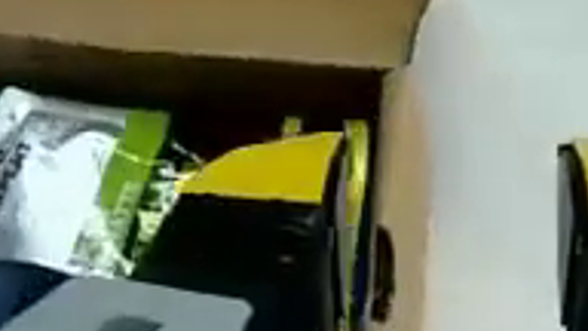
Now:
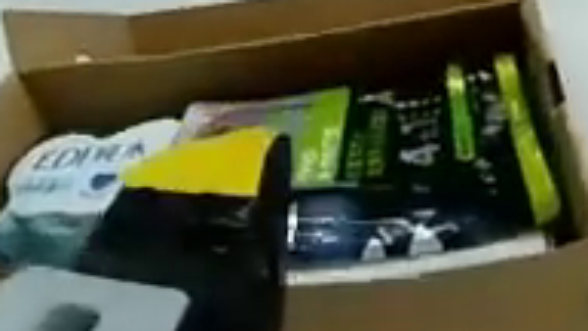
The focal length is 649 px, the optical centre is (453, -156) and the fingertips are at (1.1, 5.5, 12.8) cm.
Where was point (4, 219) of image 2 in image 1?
out of view
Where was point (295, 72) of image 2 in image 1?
[118, 82]
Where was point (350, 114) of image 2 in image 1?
[160, 163]
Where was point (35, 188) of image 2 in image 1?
out of view
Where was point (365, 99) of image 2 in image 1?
[184, 141]
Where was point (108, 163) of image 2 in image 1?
out of view
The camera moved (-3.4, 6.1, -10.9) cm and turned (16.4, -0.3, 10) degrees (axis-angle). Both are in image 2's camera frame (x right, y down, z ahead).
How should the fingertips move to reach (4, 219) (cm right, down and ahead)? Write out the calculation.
In image 1: out of view, so can't triangulate
Estimated depth ≈ 20.9 cm
Right of the camera ≈ -20.8 cm
Down from the camera ≈ 17.3 cm
From the fingertips = (right, down, depth) - fingertips = (-20.8, 17.3, 20.9) - (1.1, 5.5, 12.8) = (-21.9, 11.8, 8.1) cm
Between the fingers? no
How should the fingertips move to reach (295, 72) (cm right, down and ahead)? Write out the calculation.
In image 1: (118, 82)
Lens distortion: too large to triangulate
Estimated depth ≈ 28.8 cm
Right of the camera ≈ -7.5 cm
Down from the camera ≈ 10.8 cm
From the fingertips = (right, down, depth) - fingertips = (-7.5, 10.8, 28.8) - (1.1, 5.5, 12.8) = (-8.6, 5.3, 16.0) cm
Between the fingers? no
